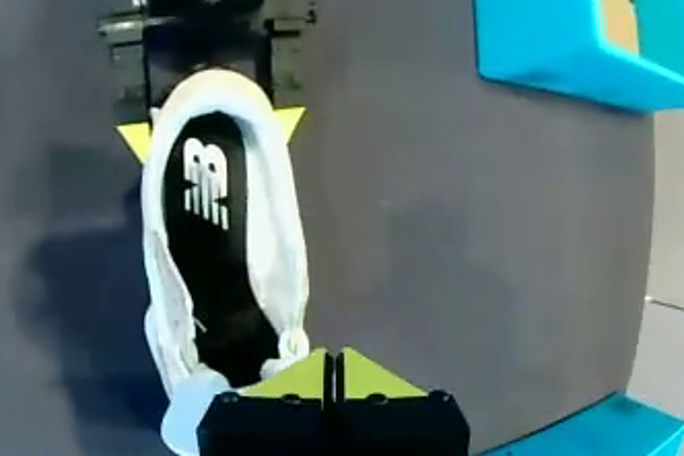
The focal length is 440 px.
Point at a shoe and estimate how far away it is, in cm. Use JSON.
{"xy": [221, 225], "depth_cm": 27.8}
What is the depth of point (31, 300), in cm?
26.4
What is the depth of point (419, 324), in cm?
37.1
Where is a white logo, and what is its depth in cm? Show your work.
Location: (204, 159)
Edges: (206, 145), (206, 217)
Size in pixels = 217 - 145 = 72 px
Real size ≈ 4.6 cm
Depth = focal length · real size / size in pixels = 440 · 4.6 / 72 = 28.1 cm
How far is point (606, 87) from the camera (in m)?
0.367
